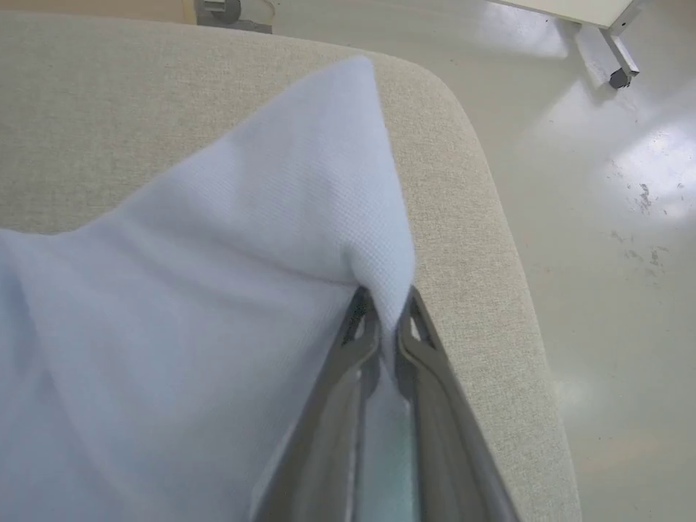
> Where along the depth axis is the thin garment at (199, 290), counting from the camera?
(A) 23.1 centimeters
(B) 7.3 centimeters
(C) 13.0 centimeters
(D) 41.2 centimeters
C
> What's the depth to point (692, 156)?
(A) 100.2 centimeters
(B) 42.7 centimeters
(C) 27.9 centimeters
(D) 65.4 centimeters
A
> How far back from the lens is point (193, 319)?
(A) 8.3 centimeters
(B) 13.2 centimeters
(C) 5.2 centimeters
B
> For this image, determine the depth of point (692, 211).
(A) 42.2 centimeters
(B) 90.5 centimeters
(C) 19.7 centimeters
B
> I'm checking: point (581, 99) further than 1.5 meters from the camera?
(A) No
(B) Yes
A
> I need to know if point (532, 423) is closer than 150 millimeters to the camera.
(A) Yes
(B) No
B
